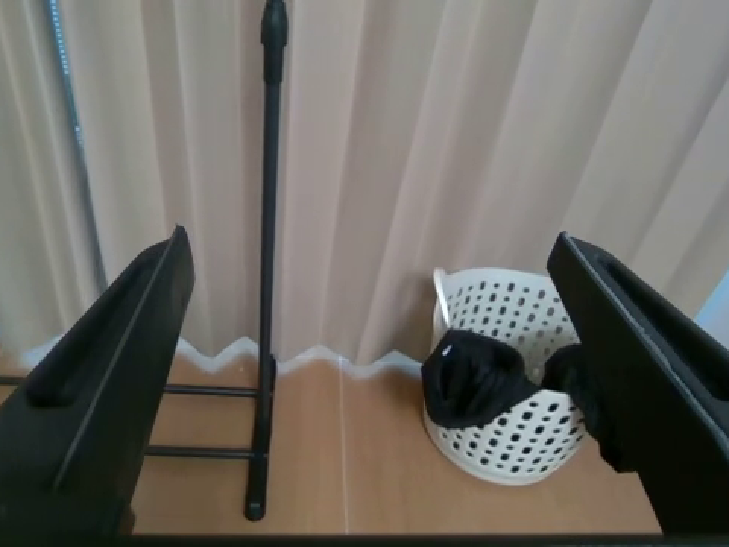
farther object (the spot at pixel 480,327 | the spot at pixel 518,520) = spot at pixel 480,327
Euclidean the spot at pixel 518,520–the spot at pixel 559,423 (cm) = 25.8
viewer distance to the spot at pixel 456,271 (cm) = 113.2
lens-to-spot at pixel 342,117 distance (cm) = 94.7
closer one (the spot at pixel 559,423, the spot at pixel 524,251) = spot at pixel 559,423
